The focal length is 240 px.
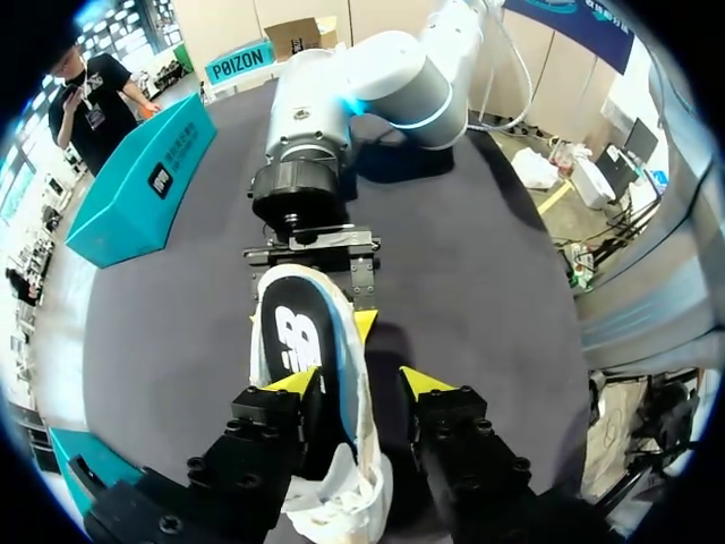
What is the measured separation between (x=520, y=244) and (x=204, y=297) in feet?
1.459

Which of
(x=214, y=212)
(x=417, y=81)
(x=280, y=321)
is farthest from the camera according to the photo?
(x=214, y=212)

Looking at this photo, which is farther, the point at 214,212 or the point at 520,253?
the point at 214,212

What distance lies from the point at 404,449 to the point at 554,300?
0.875ft

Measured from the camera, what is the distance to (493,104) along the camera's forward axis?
1495 mm

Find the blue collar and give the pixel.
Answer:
[342, 340]

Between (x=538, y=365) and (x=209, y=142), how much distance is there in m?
0.760

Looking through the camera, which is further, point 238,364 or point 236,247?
point 236,247

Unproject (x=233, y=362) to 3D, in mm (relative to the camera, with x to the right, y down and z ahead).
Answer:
(-148, 99, 241)

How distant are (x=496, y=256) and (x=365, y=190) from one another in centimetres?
20.3

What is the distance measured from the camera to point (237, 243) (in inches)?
12.03

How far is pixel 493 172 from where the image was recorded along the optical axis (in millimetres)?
339

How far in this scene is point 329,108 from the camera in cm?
20.6

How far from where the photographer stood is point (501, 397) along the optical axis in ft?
0.685

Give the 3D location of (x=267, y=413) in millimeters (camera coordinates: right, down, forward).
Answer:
(-35, 51, 76)

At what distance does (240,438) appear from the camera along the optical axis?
0.063 m

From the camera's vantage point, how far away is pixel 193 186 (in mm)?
371

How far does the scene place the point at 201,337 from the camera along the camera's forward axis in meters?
0.254
